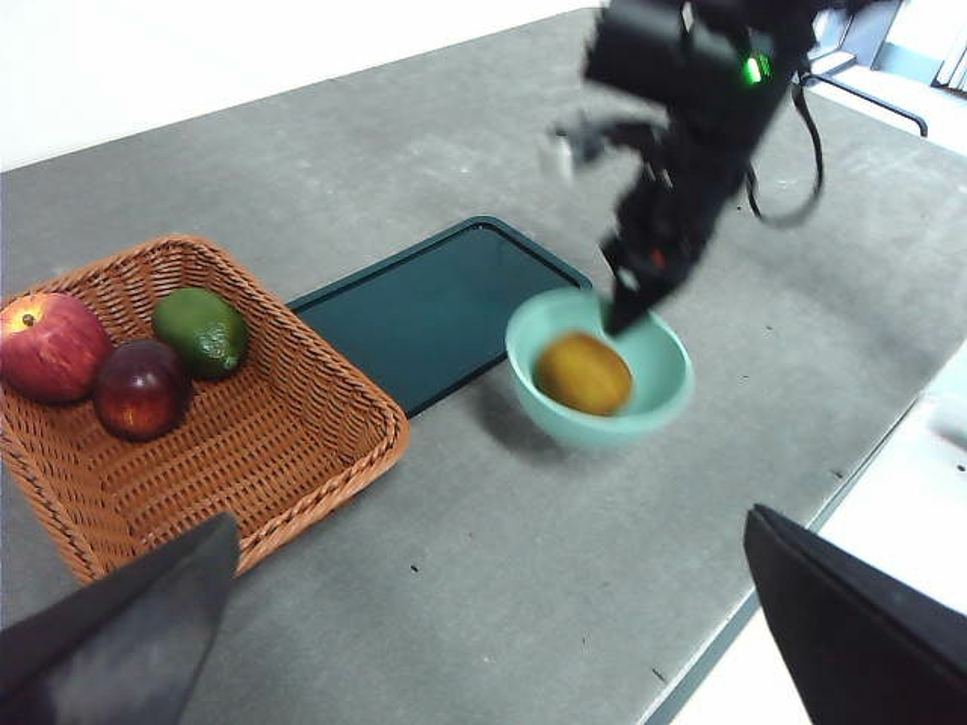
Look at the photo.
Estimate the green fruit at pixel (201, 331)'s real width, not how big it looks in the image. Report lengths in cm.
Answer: The green fruit at pixel (201, 331) measures 5.0 cm across.
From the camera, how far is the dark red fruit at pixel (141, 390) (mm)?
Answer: The dark red fruit at pixel (141, 390) has a depth from the camera of 444 mm.
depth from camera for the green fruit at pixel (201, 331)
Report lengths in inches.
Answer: The camera sees the green fruit at pixel (201, 331) at a depth of 19.1 in.
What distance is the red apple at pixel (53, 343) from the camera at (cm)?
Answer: The depth of the red apple at pixel (53, 343) is 45.0 cm.
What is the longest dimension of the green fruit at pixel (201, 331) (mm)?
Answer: The real-world length of the green fruit at pixel (201, 331) comes to approximately 75 mm.
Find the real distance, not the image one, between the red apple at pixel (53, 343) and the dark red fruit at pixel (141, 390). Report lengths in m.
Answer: The estimated distance from the dark red fruit at pixel (141, 390) to the red apple at pixel (53, 343) is 0.068 m.
